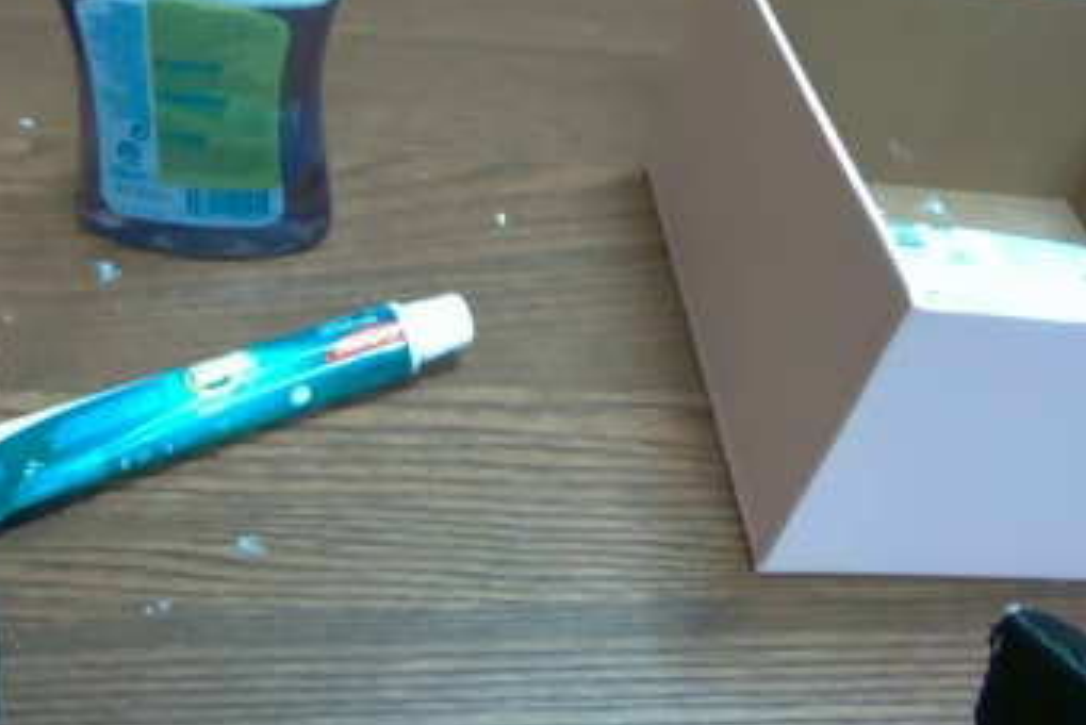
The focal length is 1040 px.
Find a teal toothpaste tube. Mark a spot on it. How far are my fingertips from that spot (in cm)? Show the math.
Where the fingertips would meet: at (471, 648), depth ≈ 9.5 cm
Teal toothpaste tube: at (113, 435), depth ≈ 27.0 cm
Ahead = object depth − fingertip depth = 27.0 − 9.5 = 17.5 cm
Right of the fingertips ≈ -9.5 cm
Down from the fingertips ≈ 0.7 cm
Distance = √(ahead² + right² + down²) = √(17.5² + (-9.5)² + 0.7²) = 19.9 cm
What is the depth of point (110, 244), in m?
0.342
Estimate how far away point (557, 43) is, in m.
0.482
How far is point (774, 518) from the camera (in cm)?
27.0
